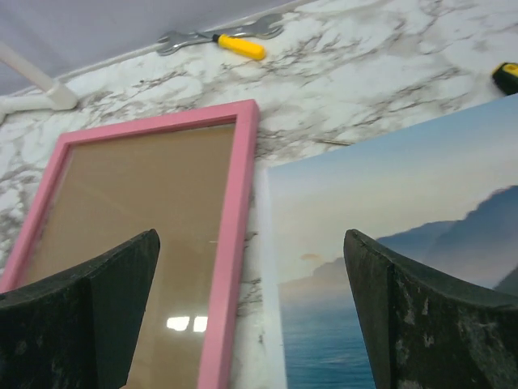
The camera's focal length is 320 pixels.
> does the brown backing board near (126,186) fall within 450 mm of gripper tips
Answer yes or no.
Yes
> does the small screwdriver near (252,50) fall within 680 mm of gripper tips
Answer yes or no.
Yes
